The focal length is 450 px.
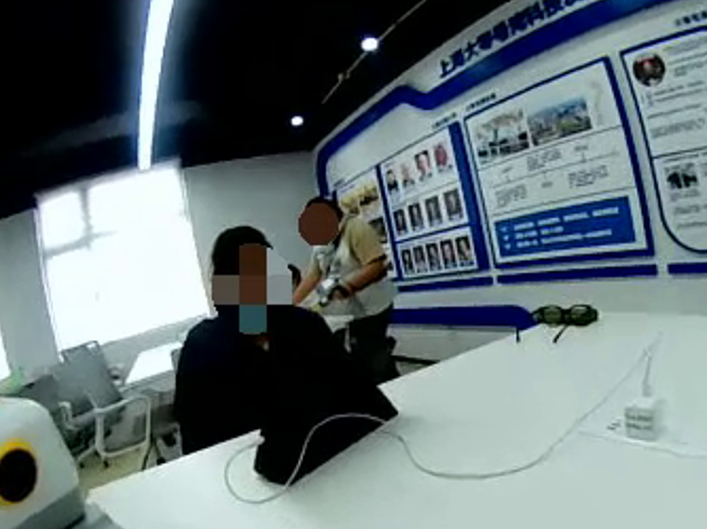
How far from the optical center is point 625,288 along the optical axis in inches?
81.23

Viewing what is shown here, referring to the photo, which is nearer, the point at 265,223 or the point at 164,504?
the point at 164,504

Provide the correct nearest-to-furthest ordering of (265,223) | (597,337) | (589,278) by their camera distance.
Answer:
(597,337)
(589,278)
(265,223)

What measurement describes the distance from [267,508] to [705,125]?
2189 millimetres

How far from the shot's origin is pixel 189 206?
179.91 inches

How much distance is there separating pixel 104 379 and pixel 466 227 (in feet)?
8.38

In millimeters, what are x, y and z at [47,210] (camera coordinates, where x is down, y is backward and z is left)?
(-737, -3854, 3201)

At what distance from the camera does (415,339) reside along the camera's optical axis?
401.2 centimetres

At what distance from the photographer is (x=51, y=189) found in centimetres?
391.8

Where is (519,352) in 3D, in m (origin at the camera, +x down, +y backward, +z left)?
(0.168, -0.824, -0.328)

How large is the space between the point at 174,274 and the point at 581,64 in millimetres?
4044

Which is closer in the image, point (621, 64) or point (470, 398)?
point (470, 398)

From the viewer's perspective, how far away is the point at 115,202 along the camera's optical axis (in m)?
4.20

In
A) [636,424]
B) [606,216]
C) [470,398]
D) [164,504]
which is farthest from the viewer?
[606,216]

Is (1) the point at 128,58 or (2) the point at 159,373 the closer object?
(2) the point at 159,373

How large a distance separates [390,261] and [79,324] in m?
3.21

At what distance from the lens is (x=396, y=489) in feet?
1.32

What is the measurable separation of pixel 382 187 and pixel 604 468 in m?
3.73

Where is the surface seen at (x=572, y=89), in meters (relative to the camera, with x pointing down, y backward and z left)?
(-1.025, -2.121, -1.144)

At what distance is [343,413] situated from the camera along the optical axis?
0.57m

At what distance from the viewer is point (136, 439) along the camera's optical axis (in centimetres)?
203.3

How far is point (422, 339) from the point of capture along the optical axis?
12.810 feet

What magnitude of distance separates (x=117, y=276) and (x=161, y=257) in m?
0.52
